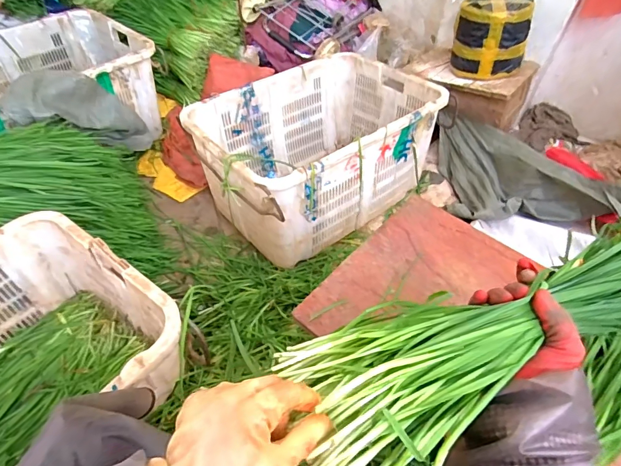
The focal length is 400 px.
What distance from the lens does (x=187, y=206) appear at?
4.571 ft

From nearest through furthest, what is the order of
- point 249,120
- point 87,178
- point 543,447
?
point 543,447 → point 87,178 → point 249,120

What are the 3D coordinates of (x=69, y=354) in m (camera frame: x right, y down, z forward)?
(-0.518, 0.262, 0.867)

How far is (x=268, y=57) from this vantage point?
175.3 centimetres

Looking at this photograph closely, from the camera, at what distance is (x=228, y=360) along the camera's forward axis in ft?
2.33

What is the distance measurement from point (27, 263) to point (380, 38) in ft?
5.07

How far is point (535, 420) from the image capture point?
33.8 centimetres

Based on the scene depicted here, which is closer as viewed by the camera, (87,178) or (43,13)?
(87,178)

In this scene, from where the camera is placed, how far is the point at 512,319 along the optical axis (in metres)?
0.37

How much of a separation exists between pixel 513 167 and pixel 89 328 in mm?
1333

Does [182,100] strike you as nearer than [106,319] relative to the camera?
No

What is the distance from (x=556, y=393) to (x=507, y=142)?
124.9cm

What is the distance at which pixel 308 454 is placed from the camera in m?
0.31

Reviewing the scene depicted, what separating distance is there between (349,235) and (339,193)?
0.21 meters

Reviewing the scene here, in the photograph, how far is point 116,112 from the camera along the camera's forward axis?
132.6 cm

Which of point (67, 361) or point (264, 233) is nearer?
point (67, 361)

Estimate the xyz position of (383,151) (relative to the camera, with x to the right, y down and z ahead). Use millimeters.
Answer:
(205, -229, 1129)

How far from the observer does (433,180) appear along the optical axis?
4.677 feet

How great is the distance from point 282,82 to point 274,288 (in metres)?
0.71

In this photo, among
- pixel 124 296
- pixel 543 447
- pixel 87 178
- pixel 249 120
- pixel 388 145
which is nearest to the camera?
pixel 543 447

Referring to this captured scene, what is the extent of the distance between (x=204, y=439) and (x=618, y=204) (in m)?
1.31

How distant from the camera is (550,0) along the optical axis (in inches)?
55.61

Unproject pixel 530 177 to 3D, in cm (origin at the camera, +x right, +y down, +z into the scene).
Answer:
(71.7, -17.9, 131.4)
